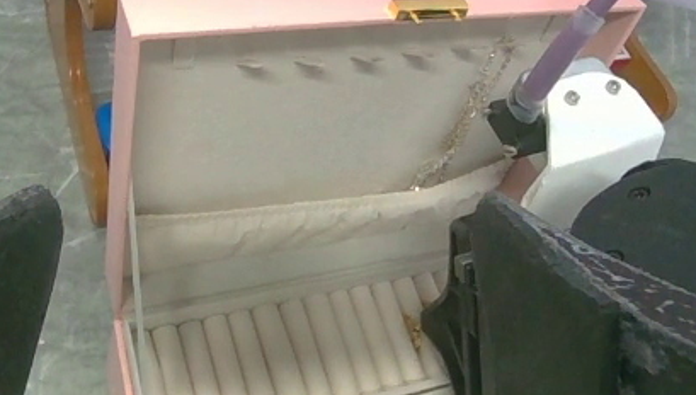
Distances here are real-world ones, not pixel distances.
The estimated distance from the spot at pixel <87, 222> to the spot at pixel <205, 26> is 25.1 cm.
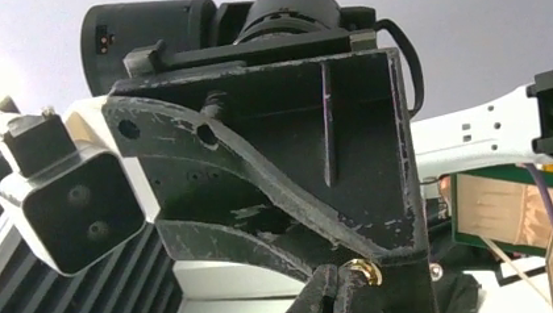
The estimated distance from the spot at pixel <394, 178> to the spot at pixel <79, 9> is 73.8 cm.
